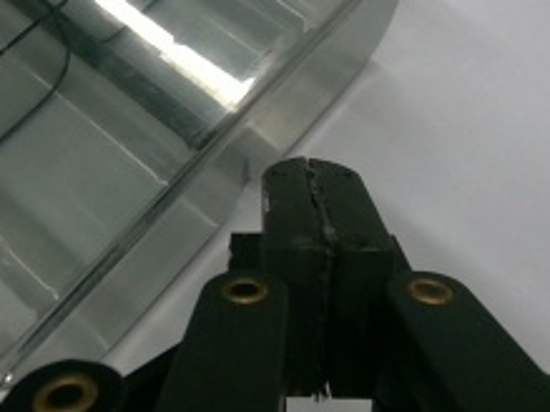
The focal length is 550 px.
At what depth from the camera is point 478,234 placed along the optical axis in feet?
0.48

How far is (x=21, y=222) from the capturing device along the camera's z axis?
0.14 metres

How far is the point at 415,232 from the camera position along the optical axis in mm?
146

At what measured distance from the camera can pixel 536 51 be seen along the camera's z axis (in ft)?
0.54

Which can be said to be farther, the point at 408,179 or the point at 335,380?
the point at 408,179

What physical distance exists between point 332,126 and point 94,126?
2.65 inches

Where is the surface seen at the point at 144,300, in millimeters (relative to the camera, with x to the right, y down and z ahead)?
(-30, 21, 126)

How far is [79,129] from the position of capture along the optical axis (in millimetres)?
150

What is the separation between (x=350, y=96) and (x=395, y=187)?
30 millimetres

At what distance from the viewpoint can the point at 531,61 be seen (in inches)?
6.46

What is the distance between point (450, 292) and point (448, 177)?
0.09 metres

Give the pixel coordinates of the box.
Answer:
[144, 124]

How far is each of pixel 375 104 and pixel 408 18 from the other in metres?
0.03

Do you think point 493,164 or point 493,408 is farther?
point 493,164

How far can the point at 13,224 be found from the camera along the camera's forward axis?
14.1 cm

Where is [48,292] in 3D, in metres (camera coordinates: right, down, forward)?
(-0.056, 0.021, 0.136)

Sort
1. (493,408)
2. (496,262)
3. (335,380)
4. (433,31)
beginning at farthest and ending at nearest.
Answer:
(433,31), (496,262), (335,380), (493,408)

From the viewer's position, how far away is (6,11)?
0.529ft
